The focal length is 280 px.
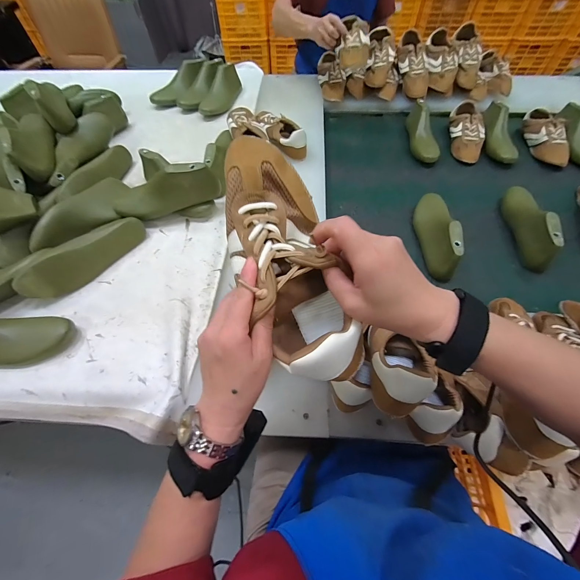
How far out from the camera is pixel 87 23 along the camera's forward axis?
1662mm

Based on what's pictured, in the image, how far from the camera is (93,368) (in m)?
0.511

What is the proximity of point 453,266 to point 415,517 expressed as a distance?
49.9 cm

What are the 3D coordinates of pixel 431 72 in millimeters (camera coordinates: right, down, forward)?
(504, -774, 1000)

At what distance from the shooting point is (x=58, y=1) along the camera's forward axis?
156.3 cm

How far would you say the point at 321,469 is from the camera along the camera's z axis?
0.444 metres

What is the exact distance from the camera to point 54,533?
108.1 cm

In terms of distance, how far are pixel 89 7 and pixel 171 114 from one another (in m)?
1.334

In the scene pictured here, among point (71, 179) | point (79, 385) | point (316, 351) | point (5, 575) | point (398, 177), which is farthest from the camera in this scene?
point (5, 575)

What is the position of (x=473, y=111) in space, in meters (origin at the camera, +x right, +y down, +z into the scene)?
(0.627, -0.612, 0.961)

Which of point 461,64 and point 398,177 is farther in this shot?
point 461,64

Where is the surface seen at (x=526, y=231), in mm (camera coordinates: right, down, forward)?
(569, -141, 677)

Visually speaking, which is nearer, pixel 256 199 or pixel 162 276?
pixel 256 199

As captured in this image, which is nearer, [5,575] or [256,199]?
[256,199]

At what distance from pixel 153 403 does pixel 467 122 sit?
1.179 m

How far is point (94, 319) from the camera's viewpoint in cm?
57.1

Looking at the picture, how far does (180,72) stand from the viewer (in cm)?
103.1

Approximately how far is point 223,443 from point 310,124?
1.003 meters

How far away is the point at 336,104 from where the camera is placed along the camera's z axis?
3.348ft

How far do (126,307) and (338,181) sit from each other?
667mm

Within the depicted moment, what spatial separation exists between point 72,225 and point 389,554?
782mm

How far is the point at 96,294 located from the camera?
0.605m

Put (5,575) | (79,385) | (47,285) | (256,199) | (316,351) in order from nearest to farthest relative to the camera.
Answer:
(316,351)
(256,199)
(79,385)
(47,285)
(5,575)
